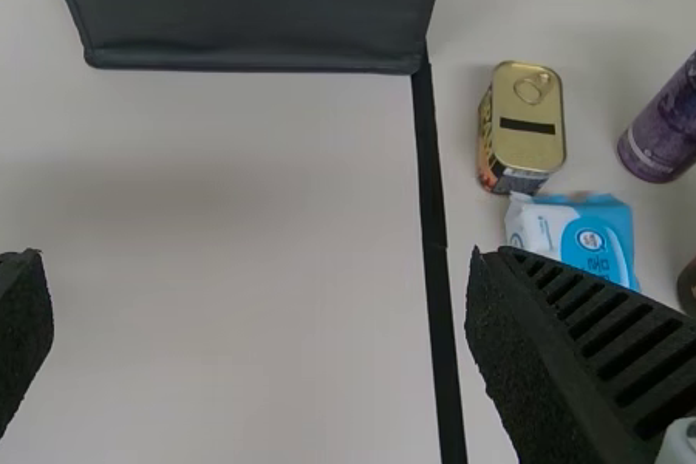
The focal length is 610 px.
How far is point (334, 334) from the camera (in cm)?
44.4
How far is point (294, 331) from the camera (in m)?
0.445
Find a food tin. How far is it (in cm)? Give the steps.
Position in the image: (523, 138)
Opposite edges: (522, 64), (522, 192)
Apparent size = 192 - 64 = 128 px
True size: about 10.7 cm
Depth = focal length * true size / apparent size = 610 * 10.7 / 128 = 51.0 cm
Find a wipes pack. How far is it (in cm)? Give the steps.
Position in the image: (585, 234)
Opposite edges: (510, 202), (633, 247)
Apparent size = sqrt((633 - 510)^2 + (247 - 202)^2) = 131 px
True size: about 9.0 cm
Depth = focal length * true size / apparent size = 610 * 9.0 / 131 = 41.9 cm
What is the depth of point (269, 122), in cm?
52.1
